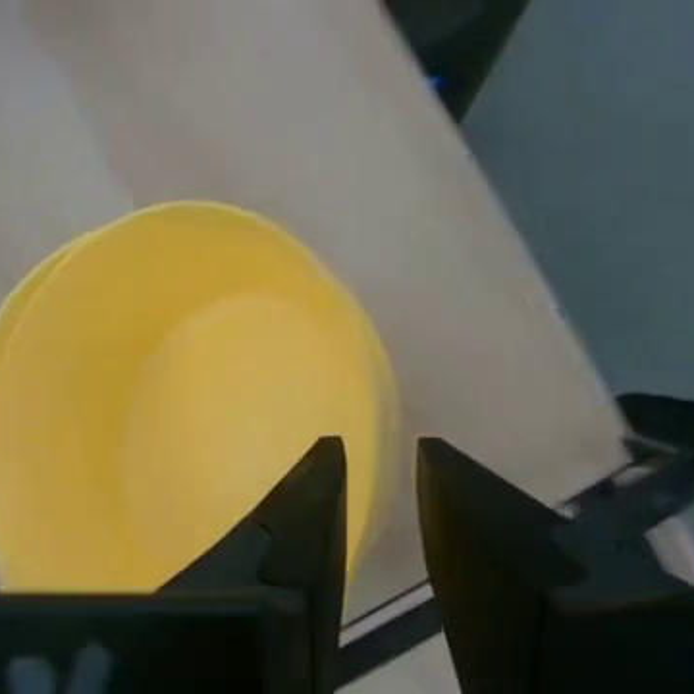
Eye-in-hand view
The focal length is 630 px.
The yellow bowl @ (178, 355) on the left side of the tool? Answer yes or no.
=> Yes.
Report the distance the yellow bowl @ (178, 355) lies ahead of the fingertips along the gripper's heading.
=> Around 9 cm.
